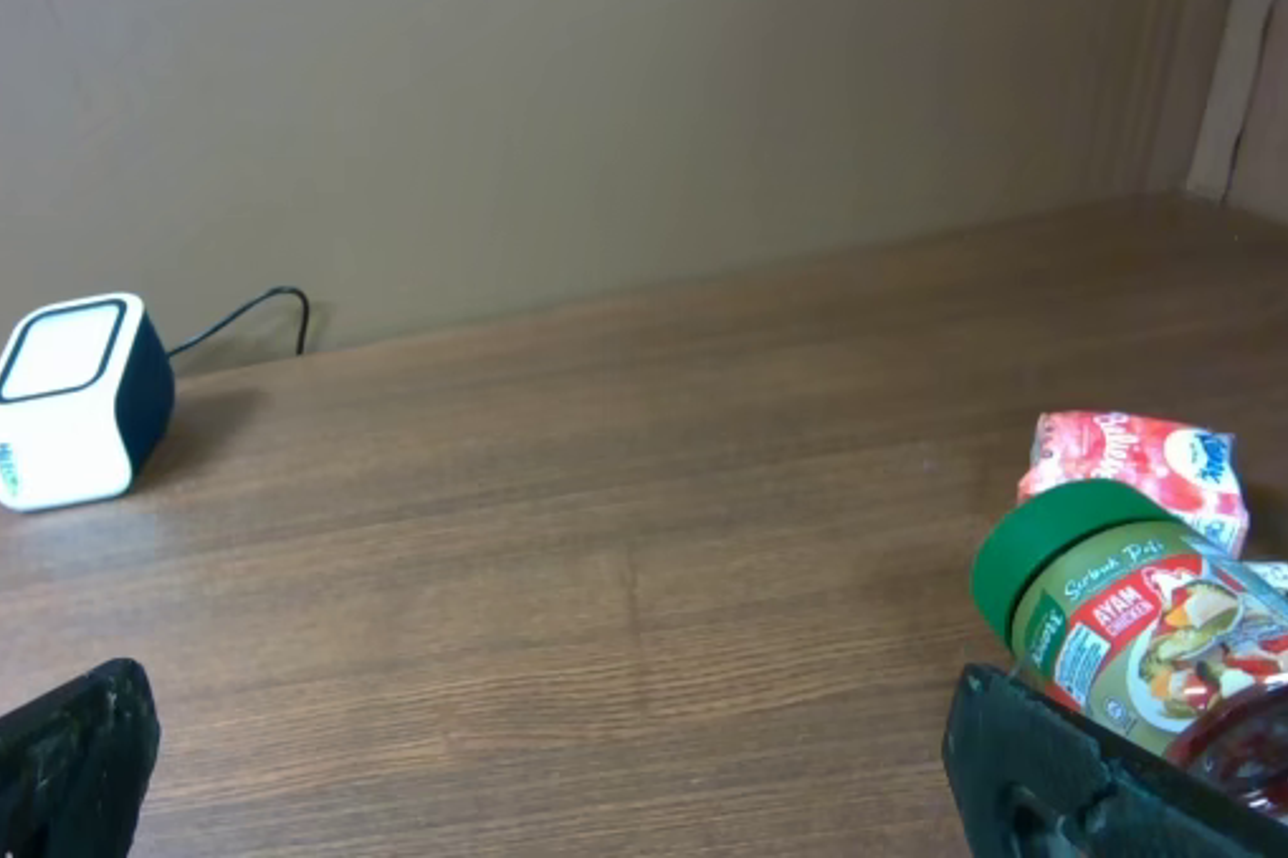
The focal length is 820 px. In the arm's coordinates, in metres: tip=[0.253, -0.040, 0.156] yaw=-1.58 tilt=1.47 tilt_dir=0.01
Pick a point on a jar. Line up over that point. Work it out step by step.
Jar: at (1157, 641)
Where the gripper would land: below the image
Offset right in the image ~ 0.141 m
Offset up in the image ~ 0.088 m
Image right, in the arm's axes = (cos(yaw), sin(yaw)) = (cos(-1.58), sin(-1.58)) = (-0.009, -1.000)
Image up, in the arm's axes = (-sin(yaw), cos(yaw)) = (1.000, -0.009)
Move = offset right * image right + offset up * image up = 0.141 * (-0.009, -1.000) + 0.088 * (1.000, -0.009) = (0.087, -0.142) m
Target = tip + move = (0.253, -0.040) + (0.087, -0.142) = (0.340, -0.182) m
Distance to move = sqrt(0.087**2 + (-0.142)**2) = 0.167 m
Lined up to begin with (within 0.02 m)? 0.167 >= 0.02, so no
